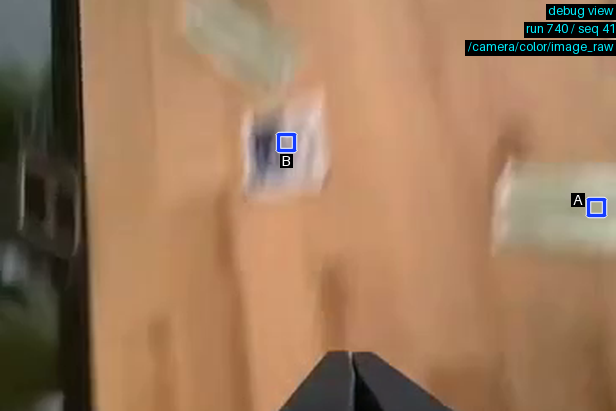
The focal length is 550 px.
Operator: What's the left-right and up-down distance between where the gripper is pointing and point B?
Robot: 1.9 cm to the left, 1.8 cm up
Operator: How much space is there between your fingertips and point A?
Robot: ~21.4 cm
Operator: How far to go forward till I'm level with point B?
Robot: ~22.6 cm
